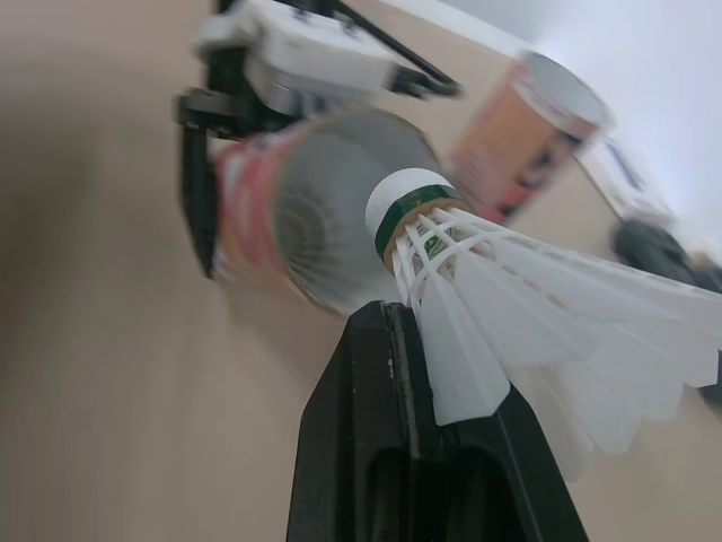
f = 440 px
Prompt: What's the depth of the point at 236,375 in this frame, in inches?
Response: Around 8.6 inches.

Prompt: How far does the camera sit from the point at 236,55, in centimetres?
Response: Around 18.3 centimetres.

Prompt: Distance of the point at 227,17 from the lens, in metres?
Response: Around 0.178 metres.

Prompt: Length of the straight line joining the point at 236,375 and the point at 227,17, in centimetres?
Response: Around 16.0 centimetres.

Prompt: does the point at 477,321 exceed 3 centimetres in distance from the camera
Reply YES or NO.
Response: YES.

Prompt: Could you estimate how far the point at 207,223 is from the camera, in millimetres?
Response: Around 209 millimetres.

